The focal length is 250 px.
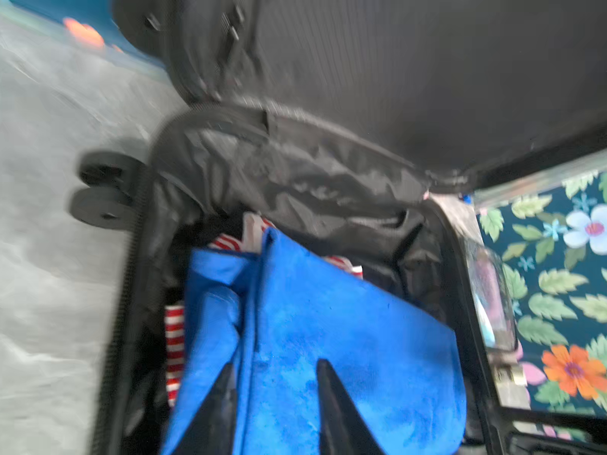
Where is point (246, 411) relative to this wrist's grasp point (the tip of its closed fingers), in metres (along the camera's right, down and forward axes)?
(-0.027, 0.056, 0.062)

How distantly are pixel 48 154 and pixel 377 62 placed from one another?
288 mm

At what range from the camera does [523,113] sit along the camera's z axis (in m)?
0.246

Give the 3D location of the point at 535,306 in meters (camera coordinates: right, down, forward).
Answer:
(0.524, 0.169, 0.627)

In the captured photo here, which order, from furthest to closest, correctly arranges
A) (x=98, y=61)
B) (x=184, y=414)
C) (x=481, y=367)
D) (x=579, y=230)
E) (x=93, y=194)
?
(x=579, y=230)
(x=481, y=367)
(x=98, y=61)
(x=93, y=194)
(x=184, y=414)

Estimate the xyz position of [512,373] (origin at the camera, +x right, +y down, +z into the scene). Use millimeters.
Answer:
(379, 249, 498)

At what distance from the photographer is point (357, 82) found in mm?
215

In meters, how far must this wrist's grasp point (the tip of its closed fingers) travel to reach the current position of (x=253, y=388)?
0.089

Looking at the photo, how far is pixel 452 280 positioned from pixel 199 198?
1.048ft

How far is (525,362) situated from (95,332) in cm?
82.9

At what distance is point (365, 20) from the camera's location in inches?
6.81

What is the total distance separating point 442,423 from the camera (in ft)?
0.817

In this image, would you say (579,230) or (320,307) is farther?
(579,230)

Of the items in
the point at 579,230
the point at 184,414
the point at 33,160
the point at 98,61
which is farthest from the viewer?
the point at 579,230

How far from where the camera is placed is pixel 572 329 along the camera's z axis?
57.8 centimetres

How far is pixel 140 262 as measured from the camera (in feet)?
0.446

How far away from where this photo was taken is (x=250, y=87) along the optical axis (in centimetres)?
20.4

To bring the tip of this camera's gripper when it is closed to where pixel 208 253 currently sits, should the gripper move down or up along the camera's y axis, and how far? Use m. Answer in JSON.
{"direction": "up", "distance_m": 0.033}

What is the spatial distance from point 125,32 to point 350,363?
1.027ft

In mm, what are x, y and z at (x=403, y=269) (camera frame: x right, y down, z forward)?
(133, 54, 359)

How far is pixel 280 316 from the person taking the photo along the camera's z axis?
19.4 cm

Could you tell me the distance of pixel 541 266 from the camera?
62.9 centimetres

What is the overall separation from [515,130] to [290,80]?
8.76 inches

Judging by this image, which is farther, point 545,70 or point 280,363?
point 545,70

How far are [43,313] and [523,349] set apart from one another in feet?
2.834

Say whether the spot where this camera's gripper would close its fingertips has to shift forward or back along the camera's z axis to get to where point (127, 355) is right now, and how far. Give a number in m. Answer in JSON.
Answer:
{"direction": "forward", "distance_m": 0.022}

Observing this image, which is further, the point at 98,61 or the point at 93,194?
the point at 98,61
